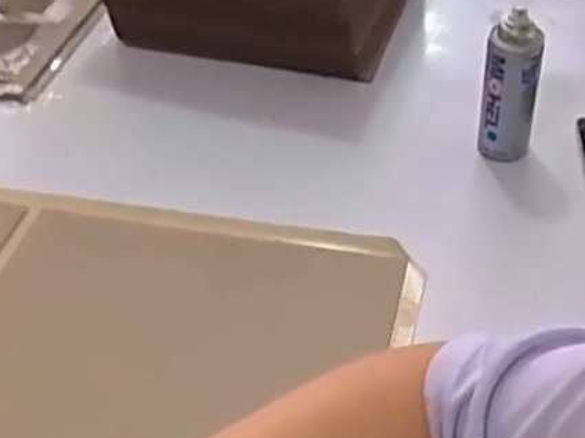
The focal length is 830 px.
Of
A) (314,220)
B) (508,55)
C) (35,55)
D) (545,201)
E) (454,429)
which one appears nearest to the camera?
(454,429)

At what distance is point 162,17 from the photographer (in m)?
1.170

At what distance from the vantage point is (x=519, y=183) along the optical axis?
3.372 ft

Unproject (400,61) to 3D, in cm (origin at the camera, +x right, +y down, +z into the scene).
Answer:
(14.6, -20.8, 112.3)

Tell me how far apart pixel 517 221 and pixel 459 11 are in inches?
13.08

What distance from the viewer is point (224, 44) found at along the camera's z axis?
3.860 ft

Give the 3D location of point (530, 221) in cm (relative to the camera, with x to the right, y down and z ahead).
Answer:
(32.2, 0.2, 109.7)

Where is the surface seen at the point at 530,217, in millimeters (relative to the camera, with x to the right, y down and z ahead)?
(319, -3, 1088)

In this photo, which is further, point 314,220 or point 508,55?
point 314,220

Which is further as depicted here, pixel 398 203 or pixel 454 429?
pixel 398 203

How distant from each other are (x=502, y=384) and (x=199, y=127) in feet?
2.642

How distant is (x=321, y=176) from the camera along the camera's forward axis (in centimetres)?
112.2

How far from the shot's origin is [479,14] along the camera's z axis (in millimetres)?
1215

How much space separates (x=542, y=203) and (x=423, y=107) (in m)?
0.197

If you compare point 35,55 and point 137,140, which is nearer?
point 137,140

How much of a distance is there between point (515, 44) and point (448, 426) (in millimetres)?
625

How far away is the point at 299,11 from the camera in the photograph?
1.088 meters

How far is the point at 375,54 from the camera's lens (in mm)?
1123

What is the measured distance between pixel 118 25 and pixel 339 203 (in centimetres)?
38.3

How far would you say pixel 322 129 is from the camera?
3.536ft

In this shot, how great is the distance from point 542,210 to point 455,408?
0.758m

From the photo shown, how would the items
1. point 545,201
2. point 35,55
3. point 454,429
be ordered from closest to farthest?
point 454,429, point 545,201, point 35,55

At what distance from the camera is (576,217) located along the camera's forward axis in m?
1.066
